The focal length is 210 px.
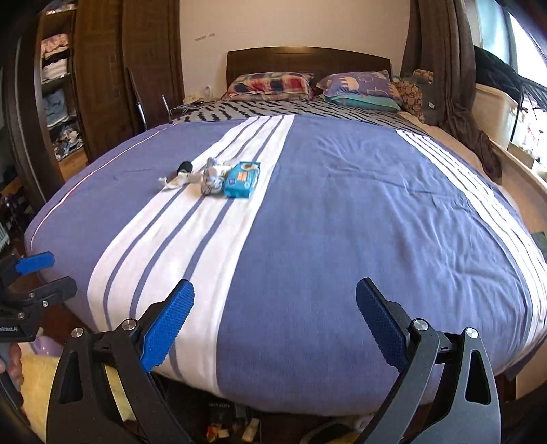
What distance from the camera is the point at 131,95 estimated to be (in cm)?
112.8

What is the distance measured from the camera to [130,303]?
17.4cm

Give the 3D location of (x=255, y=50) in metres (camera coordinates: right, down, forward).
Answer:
(-0.147, -1.545, 1.375)

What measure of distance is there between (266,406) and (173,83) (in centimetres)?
235.0

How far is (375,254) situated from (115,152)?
0.863m

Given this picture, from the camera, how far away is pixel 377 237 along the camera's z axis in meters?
0.224

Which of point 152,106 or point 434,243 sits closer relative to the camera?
point 434,243

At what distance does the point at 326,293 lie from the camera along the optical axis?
177 mm

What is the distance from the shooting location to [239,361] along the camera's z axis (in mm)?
146

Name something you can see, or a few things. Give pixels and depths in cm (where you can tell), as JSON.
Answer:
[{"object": "crumpled grey wad", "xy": [211, 179], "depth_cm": 30.9}, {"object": "blue wipes packet", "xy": [242, 179], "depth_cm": 31.5}, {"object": "white crumpled tissue", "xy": [176, 181], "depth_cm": 36.8}, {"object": "wardrobe", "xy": [103, 75]}]

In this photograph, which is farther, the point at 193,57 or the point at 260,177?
the point at 193,57

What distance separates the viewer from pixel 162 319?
0.232 feet

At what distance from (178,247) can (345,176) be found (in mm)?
293

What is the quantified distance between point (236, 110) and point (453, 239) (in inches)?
46.79

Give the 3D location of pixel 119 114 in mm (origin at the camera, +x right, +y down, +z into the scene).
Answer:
(-1161, -842, 1117)

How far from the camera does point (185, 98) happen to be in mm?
1762

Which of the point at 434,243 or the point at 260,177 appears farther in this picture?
the point at 260,177

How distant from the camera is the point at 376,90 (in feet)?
3.830
